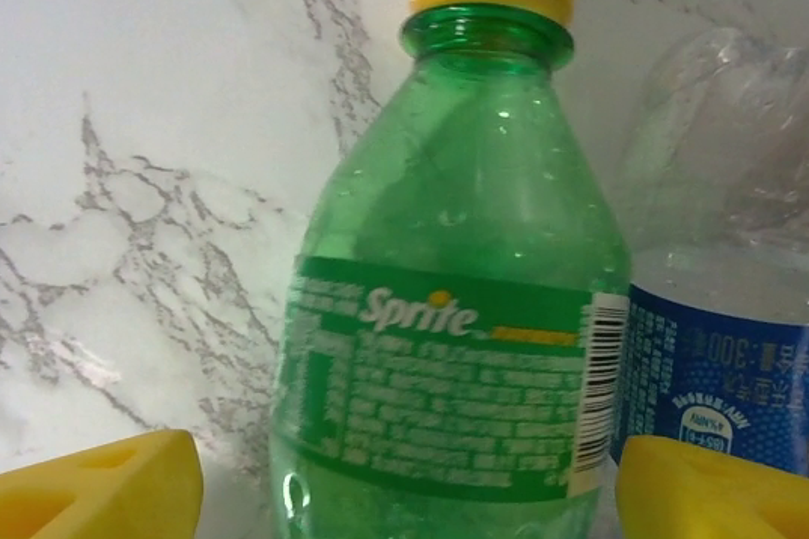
The gripper-frame move from the fingertips to the blue-labelled bottle seen at (767, 372) is 5.8cm right, 1.2cm up and 0.8cm forward.
To center the green Sprite bottle seen at (449, 372) on the tool axis, the gripper moves 0.6cm right and 1.9cm up.
Measured from the camera, the green Sprite bottle seen at (449, 372) is 8.6cm away.
